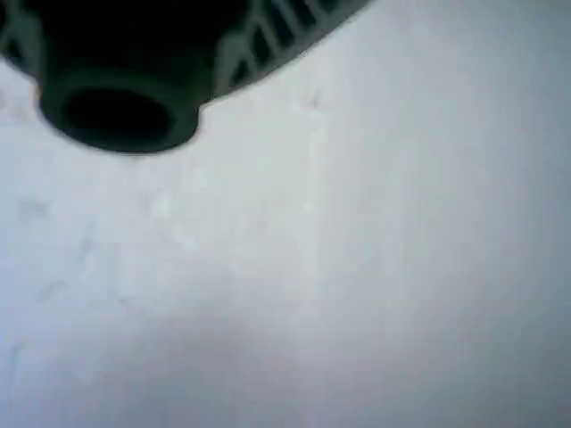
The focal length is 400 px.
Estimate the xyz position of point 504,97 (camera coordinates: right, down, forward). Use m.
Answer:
(0.097, -0.048, 0.177)

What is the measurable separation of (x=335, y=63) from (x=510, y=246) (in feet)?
0.408

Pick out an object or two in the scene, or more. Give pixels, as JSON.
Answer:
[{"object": "sleeve", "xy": [116, 112]}]

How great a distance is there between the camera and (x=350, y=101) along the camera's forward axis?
0.179m

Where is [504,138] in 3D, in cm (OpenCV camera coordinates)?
(10.1, -3.1, 18.3)

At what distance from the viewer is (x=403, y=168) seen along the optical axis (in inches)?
7.44

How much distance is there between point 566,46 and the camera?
16.8cm

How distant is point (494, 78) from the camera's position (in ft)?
0.572

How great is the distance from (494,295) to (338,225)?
91 mm

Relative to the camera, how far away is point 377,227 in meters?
0.200

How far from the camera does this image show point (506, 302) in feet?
0.698

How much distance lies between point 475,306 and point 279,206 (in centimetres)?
11.6

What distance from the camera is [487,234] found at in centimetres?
20.0

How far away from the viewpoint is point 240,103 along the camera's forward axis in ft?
0.594

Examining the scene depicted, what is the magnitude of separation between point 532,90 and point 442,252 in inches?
3.28
